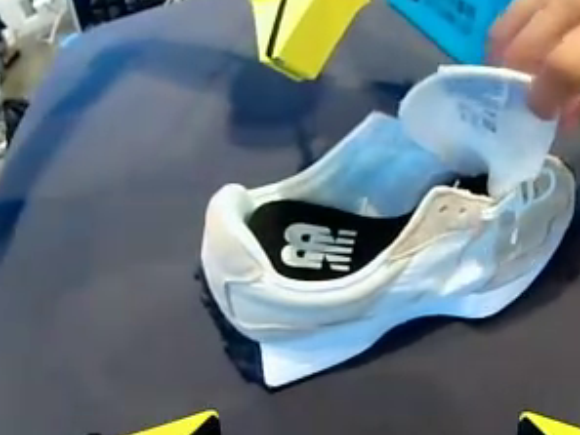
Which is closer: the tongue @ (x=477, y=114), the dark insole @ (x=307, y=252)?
The tongue
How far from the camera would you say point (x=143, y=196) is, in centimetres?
38.2 cm
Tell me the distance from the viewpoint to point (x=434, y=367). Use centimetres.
24.2 cm
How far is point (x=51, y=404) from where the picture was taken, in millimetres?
254 mm
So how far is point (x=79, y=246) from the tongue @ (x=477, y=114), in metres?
0.345 m
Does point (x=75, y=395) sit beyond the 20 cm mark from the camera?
Yes
